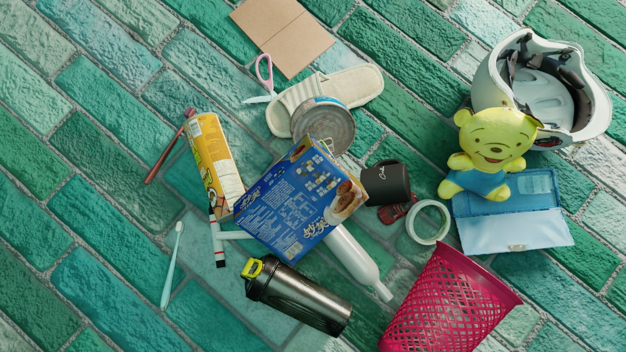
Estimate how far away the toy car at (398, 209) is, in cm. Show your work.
Edge pixels: (379, 218), (418, 199)
Real size parallel to the image plane ≈ 9.1 cm
Apparent size = sqrt((418 - 379)^2 + (218 - 199)^2) = 43 px
Focal length ≈ 450 px
Depth = focal length * real size / apparent size = 450 * 9.1 / 43 = 95.2 cm
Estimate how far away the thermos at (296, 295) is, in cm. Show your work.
Edge pixels: (243, 268), (348, 320)
Real size parallel to the image plane ≈ 22.8 cm
Apparent size = sqrt((348 - 243)^2 + (320 - 268)^2) = 117 px
Depth = focal length * real size / apparent size = 450 * 22.8 / 117 = 87.7 cm
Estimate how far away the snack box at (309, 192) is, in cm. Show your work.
Edge pixels: (253, 238), (336, 159)
Real size parallel to the image plane ≈ 21.3 cm
Apparent size = sqrt((336 - 253)^2 + (238 - 159)^2) = 115 px
Depth = focal length * real size / apparent size = 450 * 21.3 / 115 = 83.3 cm
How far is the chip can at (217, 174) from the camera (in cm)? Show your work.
Edge pixels: (195, 114), (231, 219)
Real size parallel to the image plane ≈ 22.7 cm
Apparent size = sqrt((231 - 195)^2 + (219 - 114)^2) = 111 px
Depth = focal length * real size / apparent size = 450 * 22.7 / 111 = 92.0 cm
